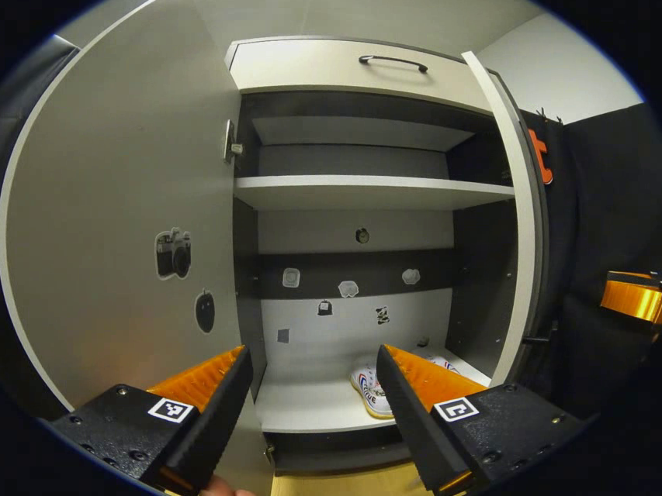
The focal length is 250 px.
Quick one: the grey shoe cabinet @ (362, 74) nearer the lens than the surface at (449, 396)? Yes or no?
no
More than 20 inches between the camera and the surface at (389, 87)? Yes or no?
no
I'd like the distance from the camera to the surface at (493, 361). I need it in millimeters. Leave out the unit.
420
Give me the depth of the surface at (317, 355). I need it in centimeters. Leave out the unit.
57.9
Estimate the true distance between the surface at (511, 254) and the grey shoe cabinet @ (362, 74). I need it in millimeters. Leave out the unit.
461
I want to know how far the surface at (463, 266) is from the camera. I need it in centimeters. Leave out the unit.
57.2
